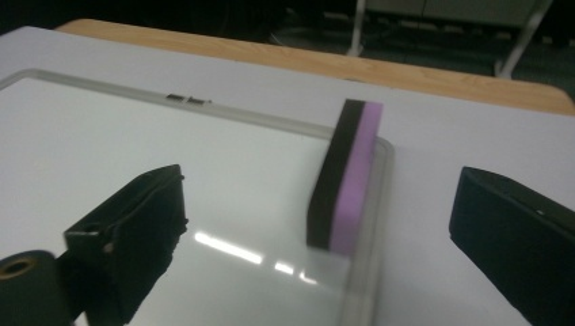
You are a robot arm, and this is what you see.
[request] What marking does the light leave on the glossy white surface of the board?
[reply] It leaves a bright, broken streak of reflected light.
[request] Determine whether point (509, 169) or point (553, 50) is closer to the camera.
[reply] point (509, 169)
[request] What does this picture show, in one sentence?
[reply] It shows a gripper's dark fingers on either side of a view of a whiteboard lying on a table, with a purple and black eraser on it.
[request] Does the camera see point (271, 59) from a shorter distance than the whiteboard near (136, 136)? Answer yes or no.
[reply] no
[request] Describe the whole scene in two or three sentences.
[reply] A framed whiteboard lies on a pale table with a wood-coloured edge, and a purple and black eraser rests near its right side. Two dark gripper fingers reach in from the left and right of the view. Behind the table, the background is dark, with some light-coloured metal legs visible.
